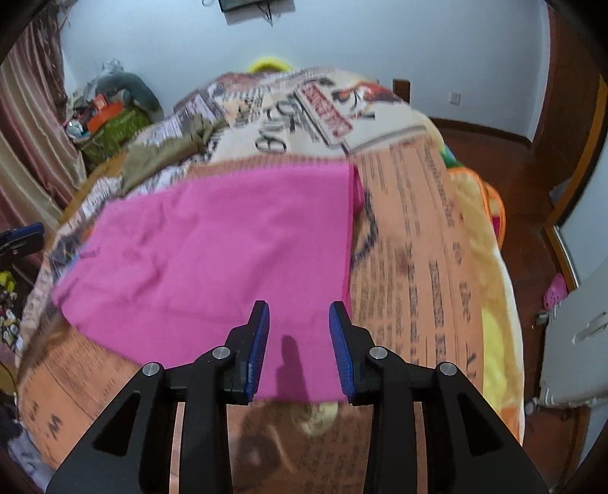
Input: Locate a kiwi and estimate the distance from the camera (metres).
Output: I don't see any kiwi in this image.
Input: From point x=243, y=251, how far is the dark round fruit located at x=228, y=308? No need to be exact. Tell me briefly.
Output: This photo doesn't show any dark round fruit.
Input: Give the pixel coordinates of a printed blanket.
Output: x=414, y=243
